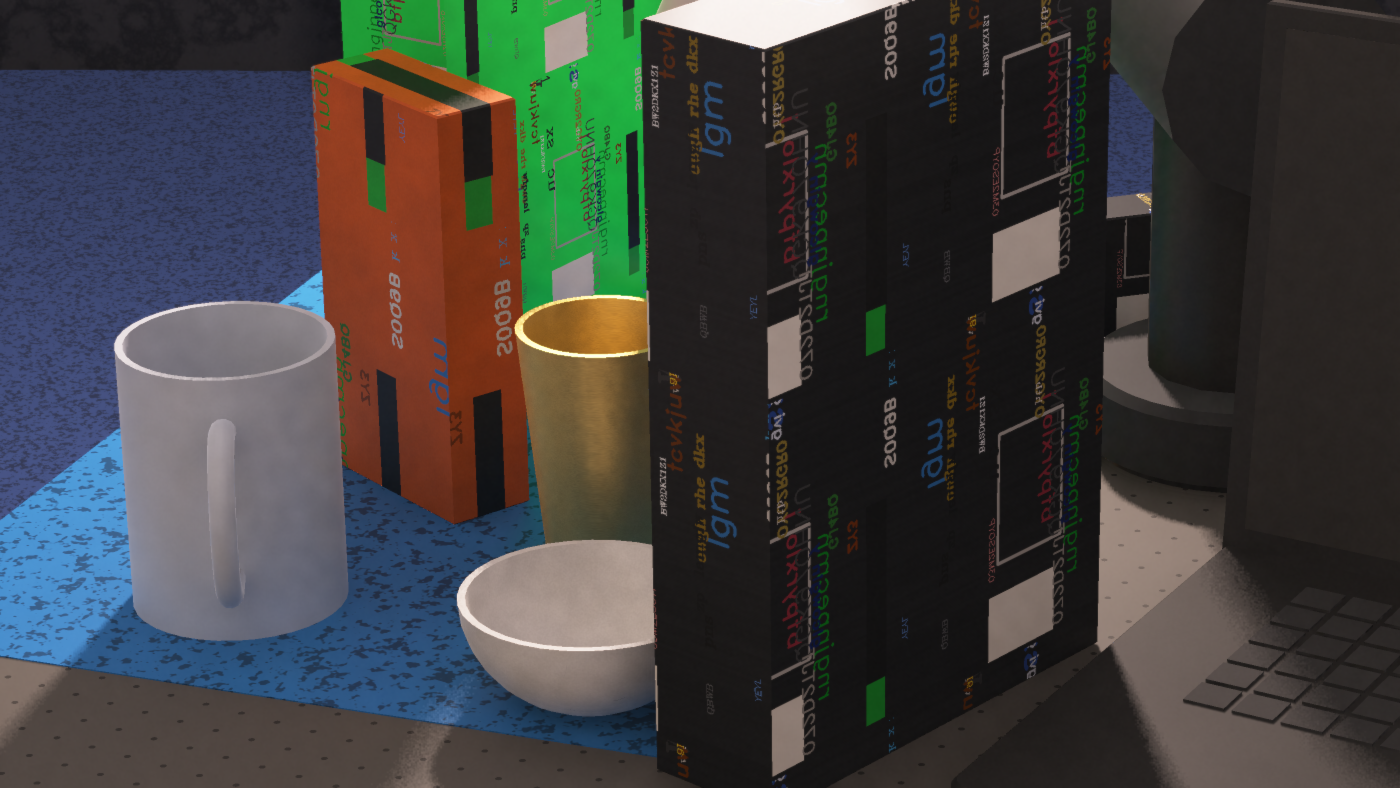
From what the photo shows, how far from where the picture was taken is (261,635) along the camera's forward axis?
1.58m

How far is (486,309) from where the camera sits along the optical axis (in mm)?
1655

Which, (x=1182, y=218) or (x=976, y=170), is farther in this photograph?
(x=1182, y=218)

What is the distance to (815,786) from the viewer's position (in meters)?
1.45

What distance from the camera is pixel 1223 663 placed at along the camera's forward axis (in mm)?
1518

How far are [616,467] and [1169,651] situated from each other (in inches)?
8.92

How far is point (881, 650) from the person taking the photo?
1.46 meters

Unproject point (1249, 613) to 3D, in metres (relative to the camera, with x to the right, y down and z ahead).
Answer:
(0.207, 0.083, 1.560)

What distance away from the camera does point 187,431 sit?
1548mm

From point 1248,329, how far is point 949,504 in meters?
0.18

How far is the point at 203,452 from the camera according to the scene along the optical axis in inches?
61.03

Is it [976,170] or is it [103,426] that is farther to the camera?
[103,426]

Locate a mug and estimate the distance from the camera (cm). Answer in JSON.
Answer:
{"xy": [232, 469], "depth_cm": 152.4}

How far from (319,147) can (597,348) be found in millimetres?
149

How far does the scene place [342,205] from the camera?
1684 millimetres

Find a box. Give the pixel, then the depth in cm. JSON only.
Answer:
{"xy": [423, 280], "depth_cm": 164.9}

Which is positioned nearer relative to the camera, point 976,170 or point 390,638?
point 976,170

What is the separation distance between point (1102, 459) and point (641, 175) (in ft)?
0.85

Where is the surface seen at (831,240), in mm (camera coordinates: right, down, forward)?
(44, -51, 1385)
